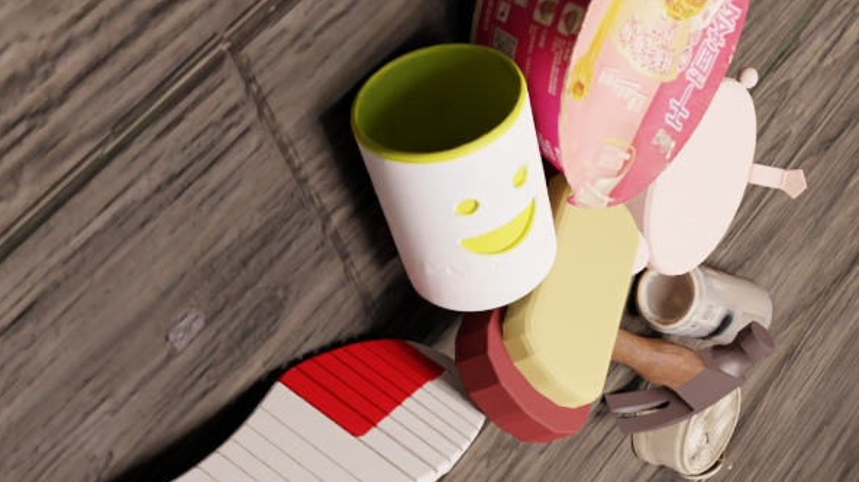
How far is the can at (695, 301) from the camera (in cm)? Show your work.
Opposite edges: (636, 306), (772, 306)
Real size across the line of sight ≈ 10.0 cm
Apparent size = 772 − 636 = 136 px
Focal length ≈ 1330 px
Distance from the camera = focal length × real size ÷ apparent size = 1330 × 10.0 ÷ 136 = 97.8 cm
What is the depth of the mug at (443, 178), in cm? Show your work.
Opposite edges: (424, 48), (490, 311)
Real size across the line of sight ≈ 13.3 cm
Apparent size = √((490 − 424)² + (311 − 48)²) = 271 px
Distance from the camera = focal length × real size ÷ apparent size = 1330 × 13.3 ÷ 271 = 65.3 cm
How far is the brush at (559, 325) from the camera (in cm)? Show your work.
Opposite edges: (626, 207), (492, 422)
Real size across the line of sight ≈ 13.8 cm
Apparent size = √((626 − 492)² + (422 − 207)²) = 253 px
Distance from the camera = focal length × real size ÷ apparent size = 1330 × 13.8 ÷ 253 = 72.5 cm
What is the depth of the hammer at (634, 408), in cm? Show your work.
Opposite edges: (455, 343), (768, 354)
Real size across the line of sight ≈ 19.7 cm
Apparent size = √((768 − 455)² + (354 − 343)²) = 313 px
Distance from the camera = focal length × real size ÷ apparent size = 1330 × 19.7 ÷ 313 = 83.7 cm
